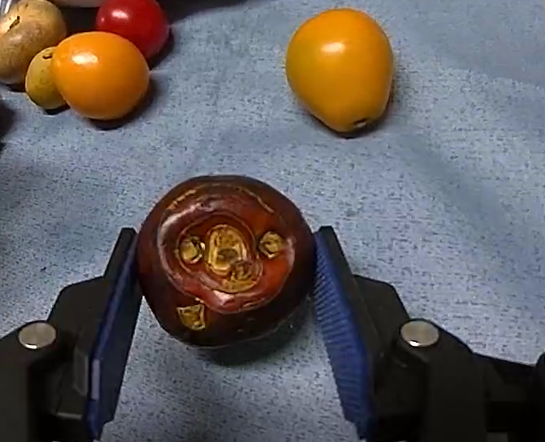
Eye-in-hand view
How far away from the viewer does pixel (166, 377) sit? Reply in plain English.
Relative to the camera, pixel (166, 377) sits at a depth of 133 millimeters.
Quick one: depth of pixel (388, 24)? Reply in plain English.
In this image, the depth of pixel (388, 24) is roughly 185 millimeters.
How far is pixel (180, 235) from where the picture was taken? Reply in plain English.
Pixel (180, 235) is at a depth of 107 millimeters.
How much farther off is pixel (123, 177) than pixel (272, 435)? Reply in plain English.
Subtracting the depth of pixel (272, 435) from that of pixel (123, 177) gives 50 millimeters.
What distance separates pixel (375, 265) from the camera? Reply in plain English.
Pixel (375, 265) lies at roughly 139 millimeters from the camera.
